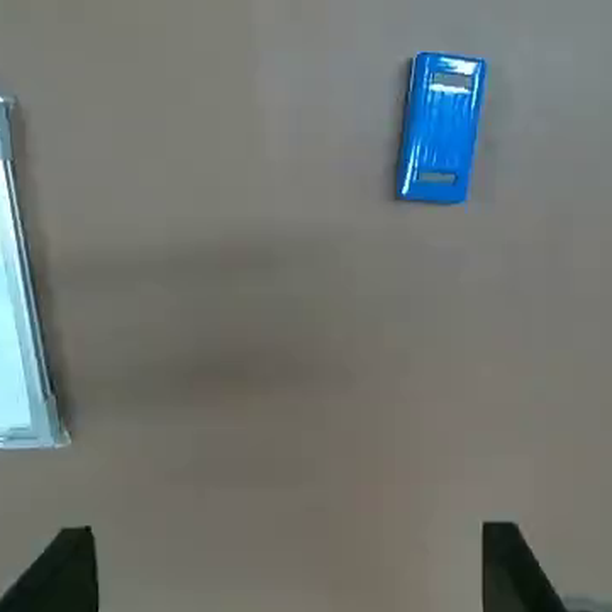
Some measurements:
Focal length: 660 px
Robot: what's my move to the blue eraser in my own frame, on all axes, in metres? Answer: 0.094 m right, 0.175 m up, 0.354 m forward
